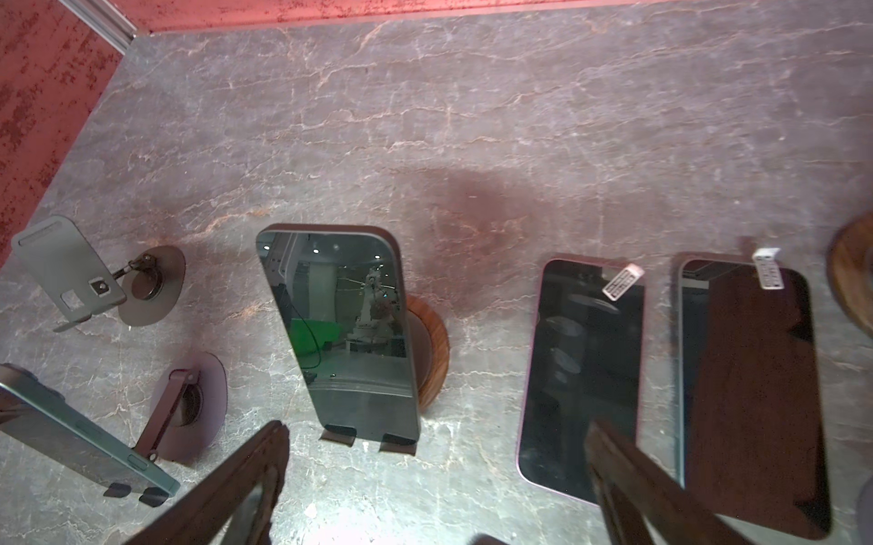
distance from camera to the wooden disc located at 416,305 (cm)? No need to be exact. Leave out the unit. -> 25
Should the jaws be shifted right to match up with the phone located at 586,353? Yes or no? -> Yes
how much further forward from the jaw tips to the phone located at 586,353
Give it in cm. No need to be exact. Leave out the unit. -> 10
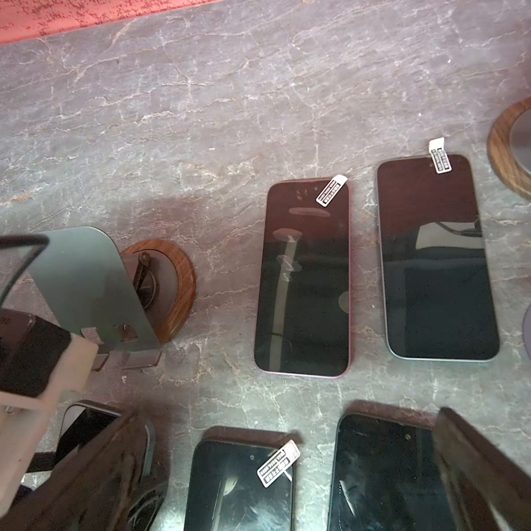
distance from camera to the black phone located at 231,502 (cm)? No need to be exact. Leave out the unit. -> 19
Should the jaws be shifted right to match up with the black phone located at 231,502? Yes or no? -> No
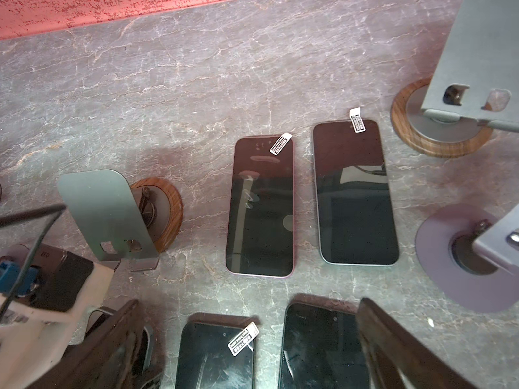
distance from camera to the black phone located at 209,367 (cm)? No need to be exact. Leave out the unit. -> 20
Should the jaws be shifted right to match up with the black phone located at 209,367? Yes or no? -> No
